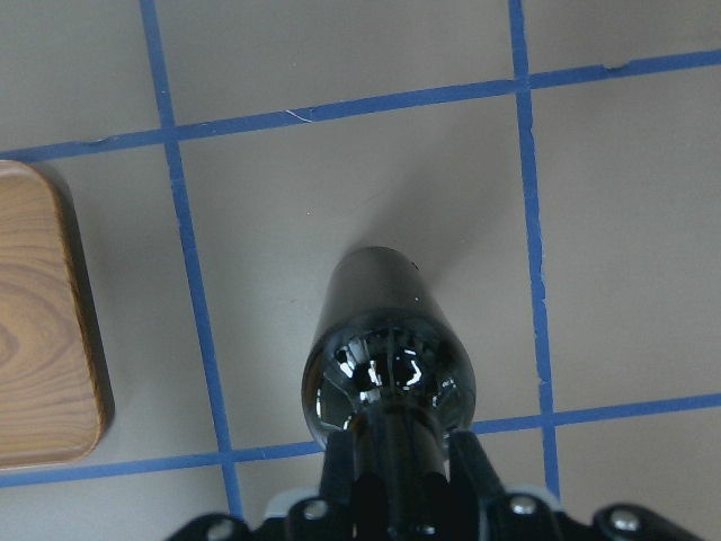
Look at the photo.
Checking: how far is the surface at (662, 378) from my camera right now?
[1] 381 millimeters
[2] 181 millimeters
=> 1
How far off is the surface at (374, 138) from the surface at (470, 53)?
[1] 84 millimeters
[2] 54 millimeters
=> 1
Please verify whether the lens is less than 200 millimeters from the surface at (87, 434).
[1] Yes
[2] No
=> 2
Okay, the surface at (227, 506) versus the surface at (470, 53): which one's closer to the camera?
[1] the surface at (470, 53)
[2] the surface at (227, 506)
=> 1
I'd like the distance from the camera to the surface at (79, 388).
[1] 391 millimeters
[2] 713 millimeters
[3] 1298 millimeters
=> 1
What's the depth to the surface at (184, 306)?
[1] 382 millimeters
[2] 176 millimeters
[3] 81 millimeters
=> 1
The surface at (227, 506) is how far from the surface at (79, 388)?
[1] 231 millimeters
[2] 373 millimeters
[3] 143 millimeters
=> 3
